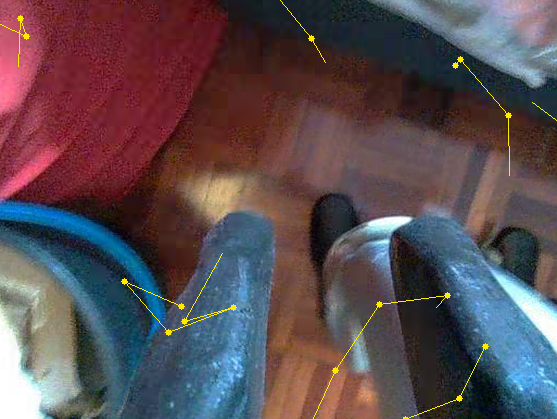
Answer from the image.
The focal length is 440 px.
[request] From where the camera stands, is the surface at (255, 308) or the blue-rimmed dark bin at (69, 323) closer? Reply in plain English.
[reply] the surface at (255, 308)
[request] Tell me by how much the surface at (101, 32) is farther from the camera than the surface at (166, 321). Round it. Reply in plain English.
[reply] Depth difference is 32 centimeters.
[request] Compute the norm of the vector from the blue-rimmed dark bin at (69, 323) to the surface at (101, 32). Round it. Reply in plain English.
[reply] Best guess: 31 centimeters.
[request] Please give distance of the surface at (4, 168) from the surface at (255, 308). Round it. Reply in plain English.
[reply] Roughly 36 centimeters.
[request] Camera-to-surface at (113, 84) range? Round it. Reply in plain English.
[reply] Looks like 43 centimeters.
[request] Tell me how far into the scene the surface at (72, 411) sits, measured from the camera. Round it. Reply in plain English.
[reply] Roughly 53 centimeters.
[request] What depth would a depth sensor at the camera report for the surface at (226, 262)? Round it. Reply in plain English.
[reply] 7 centimeters, roughly.
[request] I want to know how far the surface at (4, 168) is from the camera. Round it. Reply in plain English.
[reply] Roughly 35 centimeters from the viewpoint.
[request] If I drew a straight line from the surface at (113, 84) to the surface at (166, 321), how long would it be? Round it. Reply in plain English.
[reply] Just about 41 centimeters.
